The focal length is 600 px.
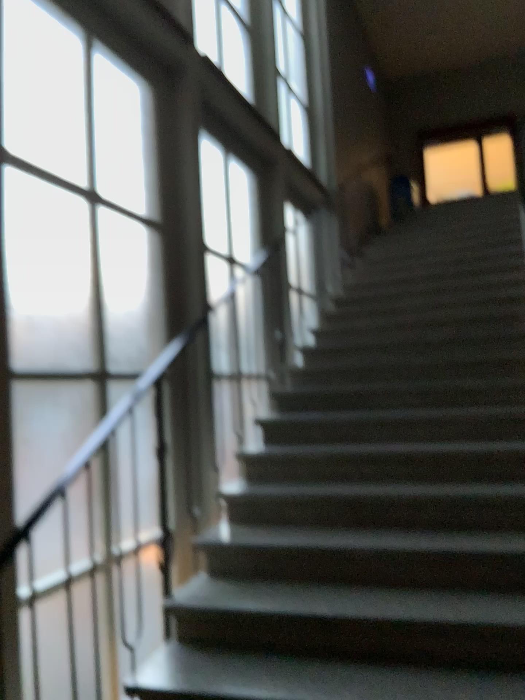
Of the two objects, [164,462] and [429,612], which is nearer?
[429,612]

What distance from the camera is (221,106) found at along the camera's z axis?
4.25 metres

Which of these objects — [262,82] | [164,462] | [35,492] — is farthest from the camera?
[262,82]

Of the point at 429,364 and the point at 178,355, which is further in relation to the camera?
the point at 429,364

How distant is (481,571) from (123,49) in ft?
10.2

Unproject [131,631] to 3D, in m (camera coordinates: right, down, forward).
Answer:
(-0.48, 1.07, 2.21)

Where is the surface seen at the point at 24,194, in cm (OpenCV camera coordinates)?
(-88, -55, 223)

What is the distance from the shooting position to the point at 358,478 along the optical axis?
3020mm

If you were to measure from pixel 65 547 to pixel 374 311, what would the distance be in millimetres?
3367

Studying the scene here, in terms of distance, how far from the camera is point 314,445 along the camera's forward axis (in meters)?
3.30

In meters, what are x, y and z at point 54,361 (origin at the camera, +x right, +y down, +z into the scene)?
(-0.87, 0.08, 2.51)

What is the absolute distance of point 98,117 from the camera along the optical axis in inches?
120

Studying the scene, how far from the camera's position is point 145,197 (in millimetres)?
3652

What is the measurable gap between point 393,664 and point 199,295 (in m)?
2.20

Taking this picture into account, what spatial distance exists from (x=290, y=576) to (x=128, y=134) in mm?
2645

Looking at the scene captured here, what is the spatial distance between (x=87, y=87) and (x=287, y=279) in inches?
89.6

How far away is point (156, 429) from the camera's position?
11.1 ft

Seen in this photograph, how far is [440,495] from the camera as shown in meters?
2.81

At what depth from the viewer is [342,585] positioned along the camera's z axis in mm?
2426

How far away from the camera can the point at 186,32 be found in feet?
11.8

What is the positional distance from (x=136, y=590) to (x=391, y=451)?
1464 millimetres

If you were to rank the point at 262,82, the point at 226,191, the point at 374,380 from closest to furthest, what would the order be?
1. the point at 374,380
2. the point at 226,191
3. the point at 262,82
